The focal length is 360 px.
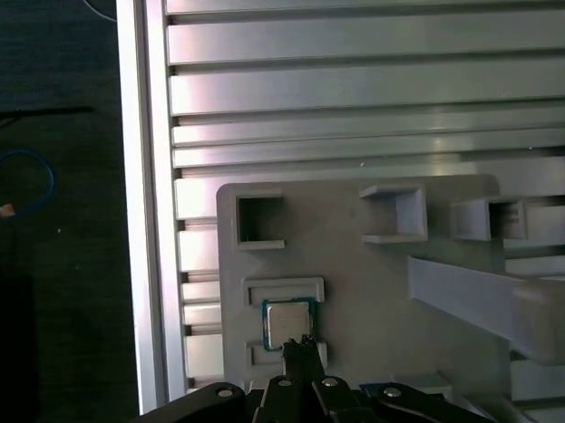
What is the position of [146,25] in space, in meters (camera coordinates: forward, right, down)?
(0.279, -0.106, -0.145)

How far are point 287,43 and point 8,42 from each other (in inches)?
50.16

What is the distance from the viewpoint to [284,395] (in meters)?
0.101

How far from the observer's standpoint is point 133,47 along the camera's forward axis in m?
0.275

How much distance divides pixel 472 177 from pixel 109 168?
43.07 inches

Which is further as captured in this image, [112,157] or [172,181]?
[112,157]

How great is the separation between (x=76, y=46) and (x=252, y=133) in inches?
45.57

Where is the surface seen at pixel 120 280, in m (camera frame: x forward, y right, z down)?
(1.100, -0.504, 0.214)

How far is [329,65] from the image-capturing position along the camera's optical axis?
285mm

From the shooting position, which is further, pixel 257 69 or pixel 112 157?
pixel 112 157

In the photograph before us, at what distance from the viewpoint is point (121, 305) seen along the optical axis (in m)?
1.096

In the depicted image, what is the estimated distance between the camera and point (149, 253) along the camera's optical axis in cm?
27.2

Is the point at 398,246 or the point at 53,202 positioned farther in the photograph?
the point at 53,202

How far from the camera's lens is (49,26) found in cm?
112.8

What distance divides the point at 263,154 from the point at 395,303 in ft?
0.499

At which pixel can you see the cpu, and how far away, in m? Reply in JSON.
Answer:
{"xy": [290, 323], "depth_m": 0.251}

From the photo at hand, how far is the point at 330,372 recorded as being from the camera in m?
0.265

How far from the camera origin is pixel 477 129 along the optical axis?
0.939 feet

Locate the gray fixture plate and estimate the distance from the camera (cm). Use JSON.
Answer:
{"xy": [371, 293], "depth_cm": 26.9}
